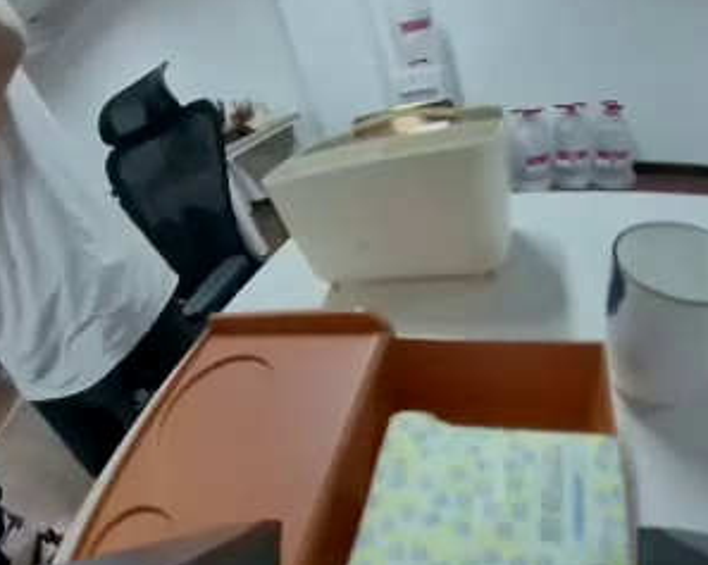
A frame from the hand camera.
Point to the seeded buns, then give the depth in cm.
not found
How far is the white cup from me, looking through this camera, in cm?
11.7 cm
which one closer to camera, the spot at (222, 430) or the spot at (387, 89)?
the spot at (222, 430)
The spot at (344, 446) vs the orange container seen at (215, 406), which is nearer the lens?
the spot at (344, 446)
